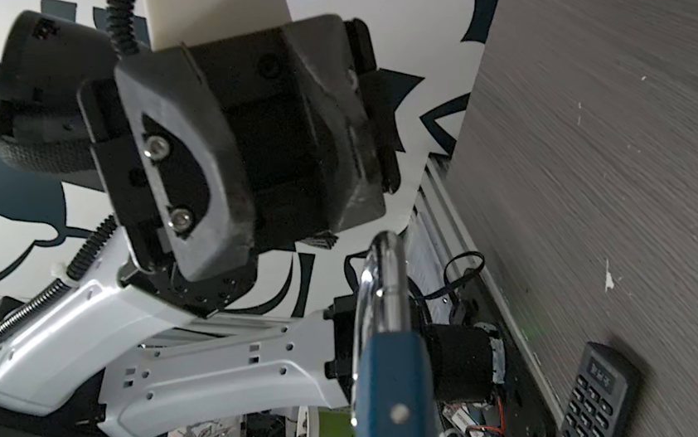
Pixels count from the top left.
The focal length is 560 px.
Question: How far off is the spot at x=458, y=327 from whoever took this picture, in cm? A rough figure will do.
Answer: Looking through the camera, the spot at x=458, y=327 is about 48 centimetres away.

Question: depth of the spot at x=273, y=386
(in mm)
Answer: In camera coordinates, the spot at x=273, y=386 has a depth of 449 millimetres.

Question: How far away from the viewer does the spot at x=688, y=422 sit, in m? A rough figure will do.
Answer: The spot at x=688, y=422 sits 0.29 metres from the camera.

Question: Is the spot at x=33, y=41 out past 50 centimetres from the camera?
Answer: Nope.

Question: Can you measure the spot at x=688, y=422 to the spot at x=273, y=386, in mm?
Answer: Between the spot at x=688, y=422 and the spot at x=273, y=386, the distance is 292 millimetres.

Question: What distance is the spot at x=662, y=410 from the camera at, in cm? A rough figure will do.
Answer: The estimated depth of the spot at x=662, y=410 from the camera is 30 centimetres.

